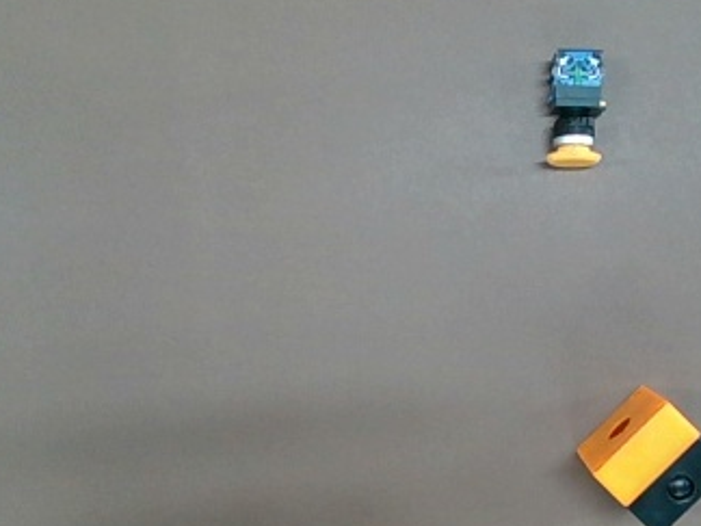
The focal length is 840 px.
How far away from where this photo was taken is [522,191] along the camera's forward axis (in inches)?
24.33

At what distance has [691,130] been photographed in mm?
604

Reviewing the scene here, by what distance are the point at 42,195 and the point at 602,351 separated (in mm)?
436

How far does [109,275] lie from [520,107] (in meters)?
0.331

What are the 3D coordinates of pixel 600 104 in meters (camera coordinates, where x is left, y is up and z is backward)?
(-0.174, 0.109, -0.582)

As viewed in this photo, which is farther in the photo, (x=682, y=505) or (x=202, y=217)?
(x=202, y=217)

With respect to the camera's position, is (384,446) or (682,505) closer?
(682,505)

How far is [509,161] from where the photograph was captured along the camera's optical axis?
0.618 m

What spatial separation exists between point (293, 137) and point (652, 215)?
0.271 meters

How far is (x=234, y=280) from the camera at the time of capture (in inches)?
25.29

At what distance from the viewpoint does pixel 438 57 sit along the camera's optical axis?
622mm

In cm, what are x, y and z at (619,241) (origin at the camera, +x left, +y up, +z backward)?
(-20.0, 1.6, -61.1)

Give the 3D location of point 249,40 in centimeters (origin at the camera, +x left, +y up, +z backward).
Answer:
(7.1, 16.0, -63.7)

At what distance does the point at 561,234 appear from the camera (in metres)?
0.616

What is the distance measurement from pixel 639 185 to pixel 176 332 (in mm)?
364

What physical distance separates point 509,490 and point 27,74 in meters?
0.476

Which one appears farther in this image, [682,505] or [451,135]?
[451,135]

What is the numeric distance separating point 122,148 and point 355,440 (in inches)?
10.99

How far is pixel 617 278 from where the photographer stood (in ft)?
2.008

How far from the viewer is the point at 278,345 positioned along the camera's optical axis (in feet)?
2.100

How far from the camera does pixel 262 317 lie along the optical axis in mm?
641
